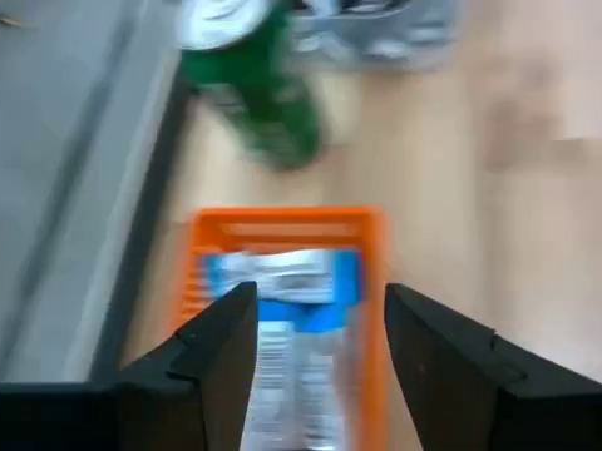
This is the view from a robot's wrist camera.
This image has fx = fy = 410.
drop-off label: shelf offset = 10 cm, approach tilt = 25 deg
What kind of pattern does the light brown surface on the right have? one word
Woodgrain
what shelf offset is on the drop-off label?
The shelf offset is 10 cm.
What is the distance between the point near x=285, y=307 and the spot at x=568, y=129, measured point to point?
The distance is about 0.206 meters.
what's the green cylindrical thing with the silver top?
A drink can
what is distance between the spot at x=108, y=140 and the spot at x=269, y=143
It's about 1.470 meters.
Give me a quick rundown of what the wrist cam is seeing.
Two black gripper fingers reach in from the bottom edge over an orange bin holding blue, white and silvery items. A green can stands behind the bin on a light wood-look surface, with a silvery object at the top edge. A grey panel with a dark edge runs along the left, and the view is blurry.
